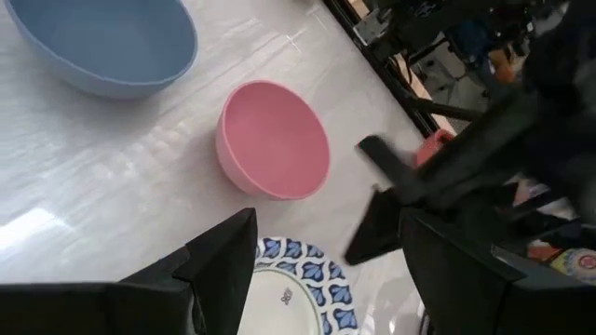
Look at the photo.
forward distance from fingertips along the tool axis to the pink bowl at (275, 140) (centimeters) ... 31.6
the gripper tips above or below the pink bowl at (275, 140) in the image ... below
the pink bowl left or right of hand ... left
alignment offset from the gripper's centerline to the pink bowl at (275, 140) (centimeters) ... left: 4.7, then down: 4.9
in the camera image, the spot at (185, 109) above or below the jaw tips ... above
